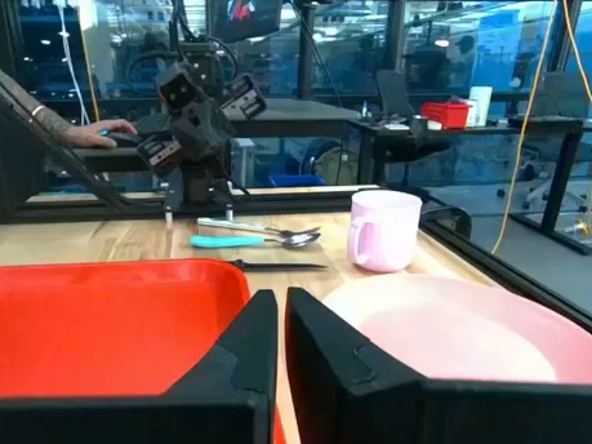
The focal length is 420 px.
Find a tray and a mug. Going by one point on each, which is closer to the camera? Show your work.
Tray: pixel (67, 329), depth: about 41.6 cm
Mug: pixel (386, 211), depth: about 50.0 cm
Comparison: 41.6 < 50.0
Closer to the camera: tray
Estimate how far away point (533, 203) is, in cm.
327.0
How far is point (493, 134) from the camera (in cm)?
232.1
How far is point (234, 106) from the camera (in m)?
0.576
